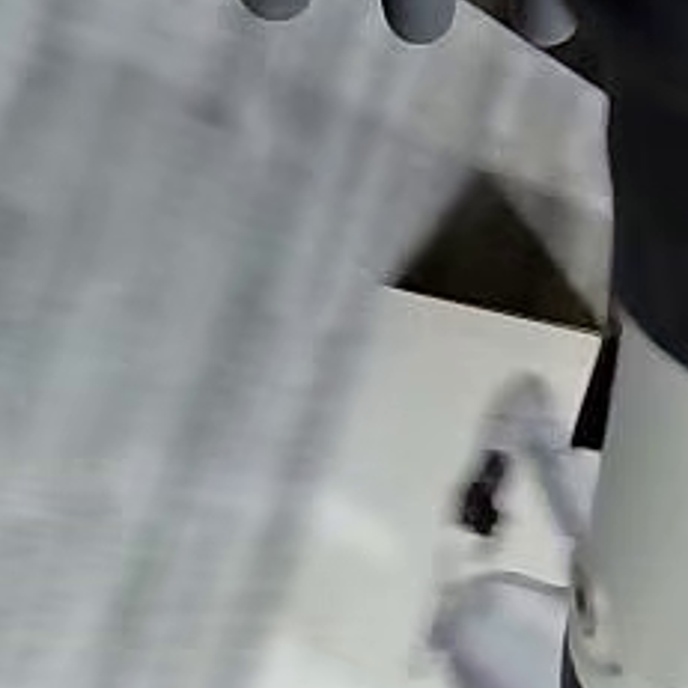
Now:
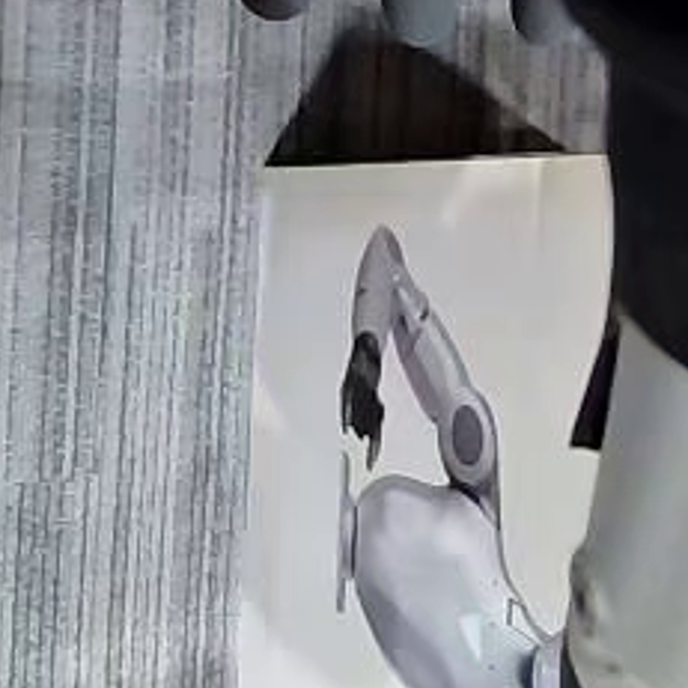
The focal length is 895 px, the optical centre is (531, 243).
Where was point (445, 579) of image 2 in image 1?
[552, 659]
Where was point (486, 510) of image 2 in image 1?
hidden
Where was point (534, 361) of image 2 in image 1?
hidden
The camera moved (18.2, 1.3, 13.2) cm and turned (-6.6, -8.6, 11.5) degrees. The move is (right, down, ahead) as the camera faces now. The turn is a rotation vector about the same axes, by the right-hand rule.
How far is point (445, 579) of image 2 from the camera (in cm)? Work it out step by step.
Same point in image 1: (552, 659)
Lens distortion: small
With the camera's turn undone = (552, 659) rotated by (6.6, 8.6, -11.5) degrees = (754, 522)
Disparity in x = 754 - 445 = 309 px
Pixels from centre = 754 - 531 = 223 px
Depth = (focal length * move right - pixels from centre * move ahead) / disparity = (895 * 18.2 - 223 * 13.2) / 309 = (16289 - 2943.6) / 309 = 13345.4 / 309 = 43.2 cm
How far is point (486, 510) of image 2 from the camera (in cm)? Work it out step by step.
Same point in image 1: hidden, so can't triangulate
Estimated depth ≈ 40.6 cm
